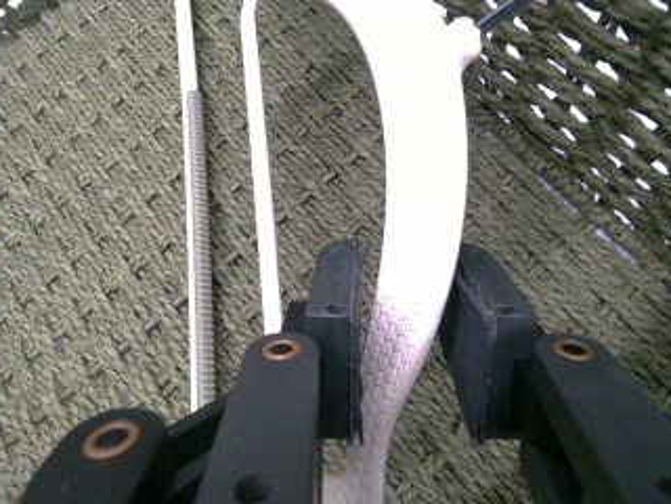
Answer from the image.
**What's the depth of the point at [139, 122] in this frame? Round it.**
Depth: 21 cm.

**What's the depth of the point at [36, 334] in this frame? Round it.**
Depth: 18 cm.

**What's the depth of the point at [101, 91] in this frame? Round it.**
Depth: 21 cm.

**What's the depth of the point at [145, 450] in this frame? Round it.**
Depth: 6 cm.

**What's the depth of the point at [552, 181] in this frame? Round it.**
Depth: 16 cm.

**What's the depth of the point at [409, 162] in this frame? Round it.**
Depth: 8 cm.

